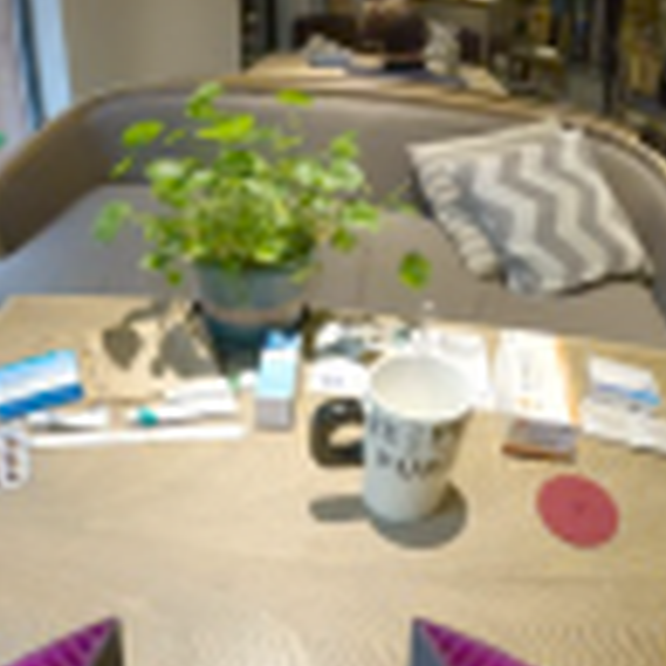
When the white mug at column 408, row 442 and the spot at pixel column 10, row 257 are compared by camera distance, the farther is the spot at pixel column 10, row 257.
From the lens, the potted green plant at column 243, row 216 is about 61.0 cm away.
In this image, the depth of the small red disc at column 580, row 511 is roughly 53.7 cm.
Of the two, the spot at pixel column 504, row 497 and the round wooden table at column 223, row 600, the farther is the spot at pixel column 504, row 497.
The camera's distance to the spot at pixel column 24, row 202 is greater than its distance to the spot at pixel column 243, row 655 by 94.5 cm.
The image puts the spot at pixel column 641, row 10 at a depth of 477.5 cm.
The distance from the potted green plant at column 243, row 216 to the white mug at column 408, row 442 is 29.8 cm.
